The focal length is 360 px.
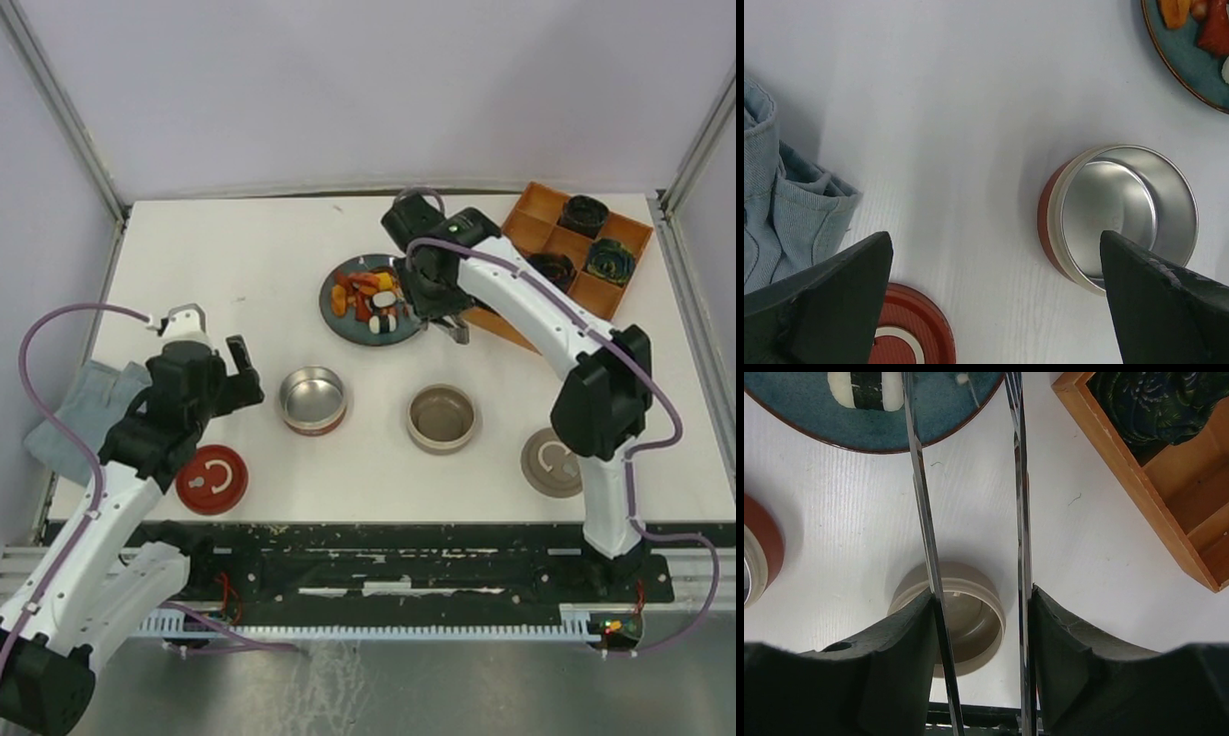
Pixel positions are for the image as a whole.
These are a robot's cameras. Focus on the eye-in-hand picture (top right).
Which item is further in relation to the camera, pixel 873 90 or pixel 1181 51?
pixel 1181 51

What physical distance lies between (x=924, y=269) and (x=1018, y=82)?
17.2cm

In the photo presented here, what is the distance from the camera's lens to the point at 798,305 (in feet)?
0.27

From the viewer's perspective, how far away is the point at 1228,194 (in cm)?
32.8

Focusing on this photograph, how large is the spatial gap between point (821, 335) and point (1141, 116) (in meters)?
0.31

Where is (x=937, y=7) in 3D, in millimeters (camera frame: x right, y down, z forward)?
(-41, -144, 302)

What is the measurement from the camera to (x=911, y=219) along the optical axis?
28.1cm

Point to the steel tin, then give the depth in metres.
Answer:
(1127,215), 0.308 metres

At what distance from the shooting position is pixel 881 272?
0.14m

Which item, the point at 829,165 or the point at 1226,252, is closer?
the point at 829,165

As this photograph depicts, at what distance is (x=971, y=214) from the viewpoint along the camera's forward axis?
11.37 inches

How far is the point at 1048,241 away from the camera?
0.27 metres

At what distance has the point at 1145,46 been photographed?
329mm

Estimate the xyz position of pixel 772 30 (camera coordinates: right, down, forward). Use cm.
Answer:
(-16.2, -11.4, 27.9)

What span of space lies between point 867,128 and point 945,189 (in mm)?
76

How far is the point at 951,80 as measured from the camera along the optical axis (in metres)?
0.30

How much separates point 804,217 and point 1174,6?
340 millimetres

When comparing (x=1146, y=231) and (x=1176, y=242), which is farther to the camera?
(x=1146, y=231)

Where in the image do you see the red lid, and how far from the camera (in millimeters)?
(906, 361), 254 millimeters
